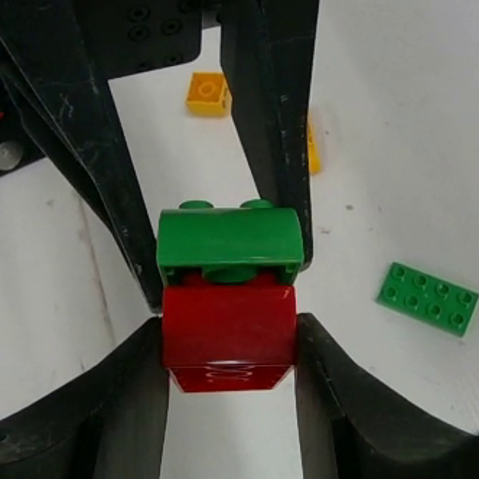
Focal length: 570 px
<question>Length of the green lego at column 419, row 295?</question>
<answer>Best guess, 6.2 centimeters.</answer>
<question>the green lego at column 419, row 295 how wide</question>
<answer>Close to 3.2 centimeters.</answer>
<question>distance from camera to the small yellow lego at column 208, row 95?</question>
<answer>It's 48.0 centimeters away.</answer>
